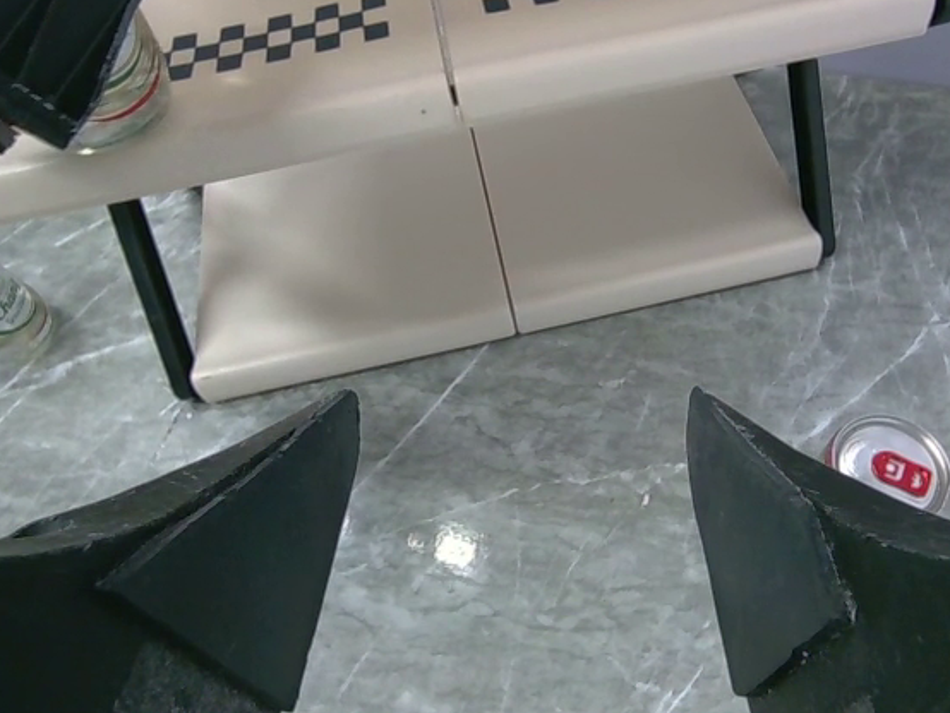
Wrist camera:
- Which side edge, left or right, would the can at (882,451) leave the frame through if it took the shortest horizontal path out?
- Right
- Would pushing the black frame post at (162,302) to the left, as seen from the camera, move it toward the can at (882,451)?
- No
- In a depth visualization where nearer surfaces are drawn brighter, which would appear darker, the can at (882,451) or the black frame post at (162,302)?
- The black frame post
- If this photo were flipped upside down, would the can at (882,451) appear below the black frame post at (162,302)?
- No
